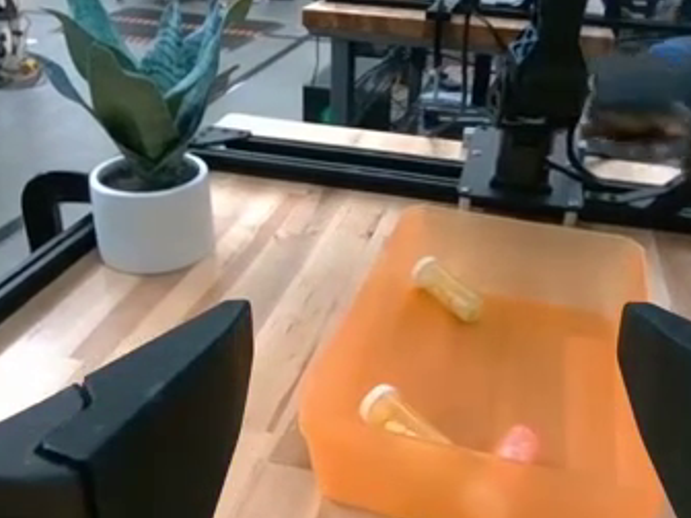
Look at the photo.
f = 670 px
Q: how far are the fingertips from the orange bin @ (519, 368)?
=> Measured from the fingertips, the orange bin @ (519, 368) is 40.0 cm away.
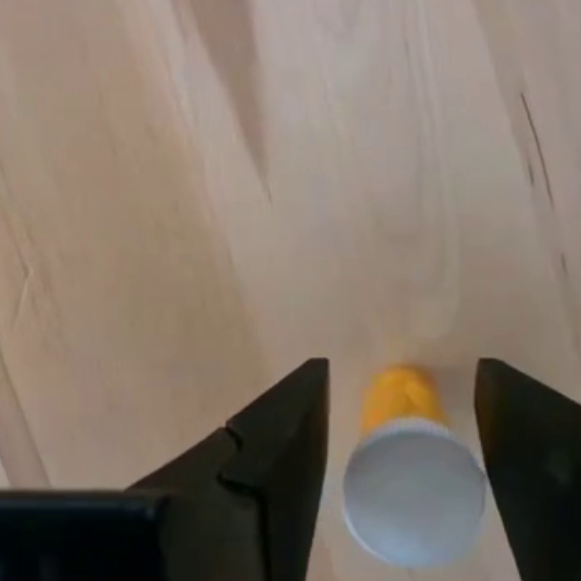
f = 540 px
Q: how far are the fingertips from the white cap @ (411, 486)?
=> Measured from the fingertips, the white cap @ (411, 486) is 2.0 cm away.
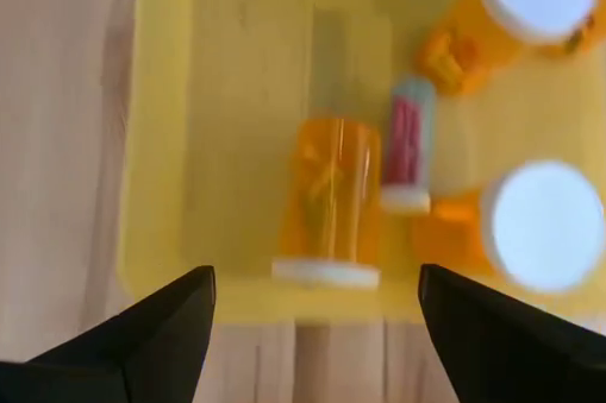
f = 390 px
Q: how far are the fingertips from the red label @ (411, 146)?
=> Measured from the fingertips, the red label @ (411, 146) is 9.4 cm away.
